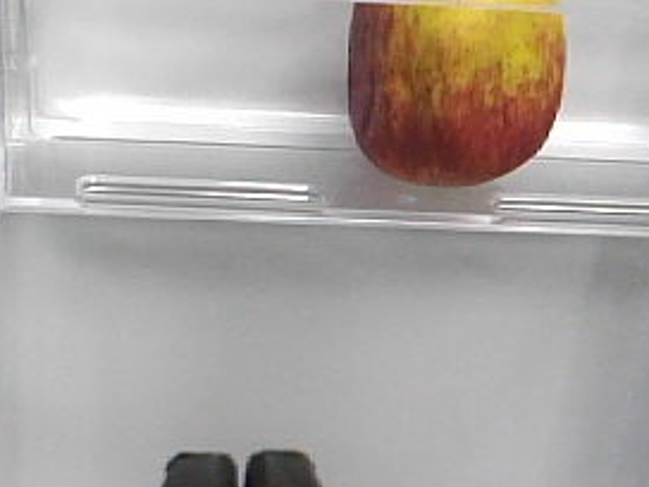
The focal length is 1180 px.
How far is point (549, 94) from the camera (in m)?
0.36
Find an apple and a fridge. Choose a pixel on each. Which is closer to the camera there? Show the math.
Apple: at (454, 65), depth: about 34.5 cm
Fridge: at (583, 383), depth: about 48.3 cm
Comparison: 34.5 < 48.3
Closer: apple
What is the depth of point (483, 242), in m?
0.45
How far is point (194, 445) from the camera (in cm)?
48.4
